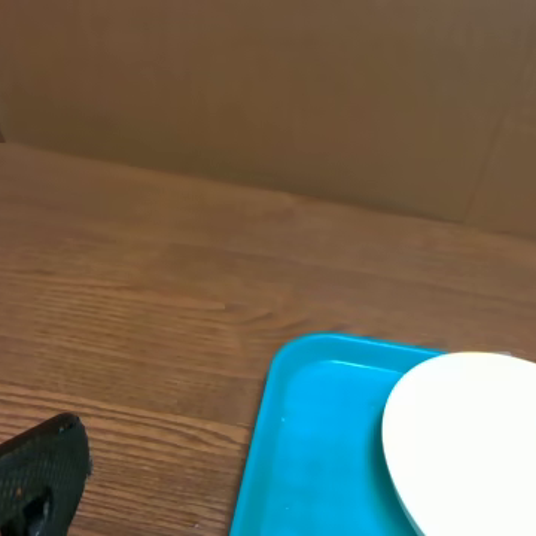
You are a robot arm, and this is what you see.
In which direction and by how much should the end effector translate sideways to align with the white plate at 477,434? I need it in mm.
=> 101 mm to the right
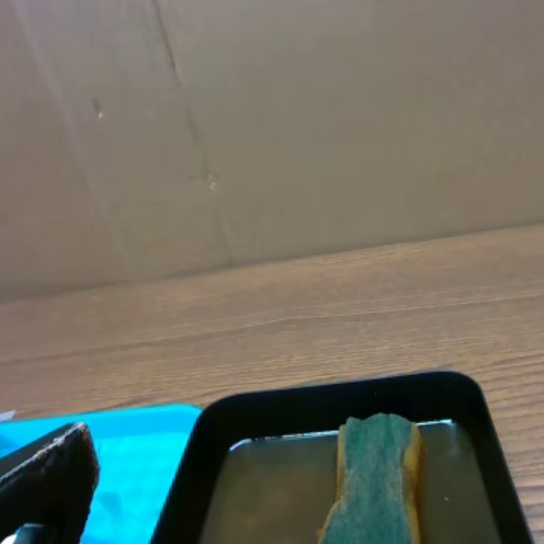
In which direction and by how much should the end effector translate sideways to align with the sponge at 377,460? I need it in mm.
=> 28 mm to the right
